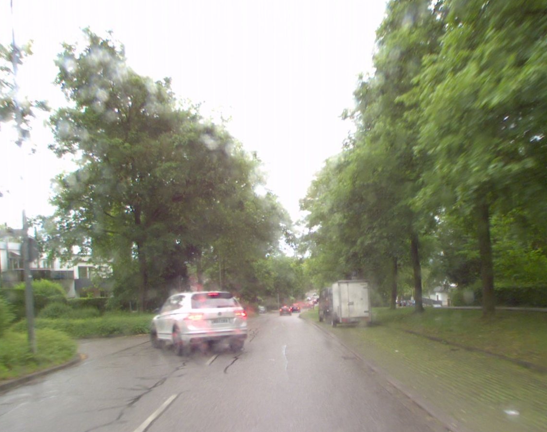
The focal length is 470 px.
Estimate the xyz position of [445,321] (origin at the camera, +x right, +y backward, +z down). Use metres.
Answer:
(5.80, -15.34, 3.52)

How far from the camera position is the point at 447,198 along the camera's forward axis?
31.3 ft

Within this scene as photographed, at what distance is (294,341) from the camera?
1481cm

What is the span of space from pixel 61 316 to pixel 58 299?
17.0ft

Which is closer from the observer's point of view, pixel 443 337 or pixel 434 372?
pixel 434 372

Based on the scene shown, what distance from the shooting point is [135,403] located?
632 centimetres

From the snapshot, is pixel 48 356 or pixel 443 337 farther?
pixel 443 337

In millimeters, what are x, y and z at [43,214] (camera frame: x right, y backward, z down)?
(-12841, -26681, 21)

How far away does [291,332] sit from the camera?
18007 millimetres

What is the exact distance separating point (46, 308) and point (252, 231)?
42.3 feet

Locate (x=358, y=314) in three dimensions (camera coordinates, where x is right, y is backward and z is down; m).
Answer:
(3.73, -19.95, 4.26)

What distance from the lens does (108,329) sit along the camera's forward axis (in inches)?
869

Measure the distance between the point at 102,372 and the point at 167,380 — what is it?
7.36ft

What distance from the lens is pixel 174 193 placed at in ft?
85.6

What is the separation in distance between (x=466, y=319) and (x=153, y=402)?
38.3 ft

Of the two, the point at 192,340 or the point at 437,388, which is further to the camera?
the point at 192,340

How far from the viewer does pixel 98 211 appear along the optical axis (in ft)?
90.3

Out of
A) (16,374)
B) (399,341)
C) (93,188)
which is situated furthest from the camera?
(93,188)

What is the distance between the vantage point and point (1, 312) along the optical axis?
12.5 m

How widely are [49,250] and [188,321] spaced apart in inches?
761

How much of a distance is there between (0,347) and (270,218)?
2093cm

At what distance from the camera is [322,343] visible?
13674mm

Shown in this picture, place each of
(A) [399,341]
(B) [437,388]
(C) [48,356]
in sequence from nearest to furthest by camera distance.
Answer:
(B) [437,388], (C) [48,356], (A) [399,341]
